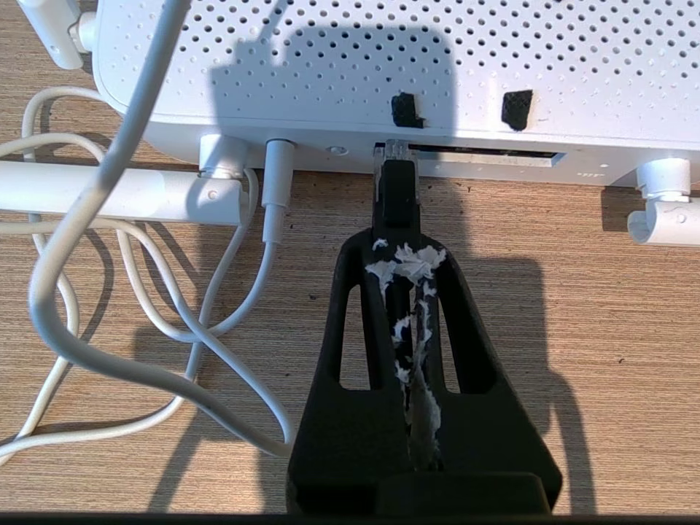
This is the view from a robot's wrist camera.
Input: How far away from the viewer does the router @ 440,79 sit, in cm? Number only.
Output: 13.1
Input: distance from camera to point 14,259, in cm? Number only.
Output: 16.1
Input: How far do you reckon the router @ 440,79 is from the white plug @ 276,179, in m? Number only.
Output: 0.053
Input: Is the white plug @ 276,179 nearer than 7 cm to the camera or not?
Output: no
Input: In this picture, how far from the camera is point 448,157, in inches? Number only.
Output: 5.7
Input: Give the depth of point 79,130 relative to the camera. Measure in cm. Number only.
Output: 16.7
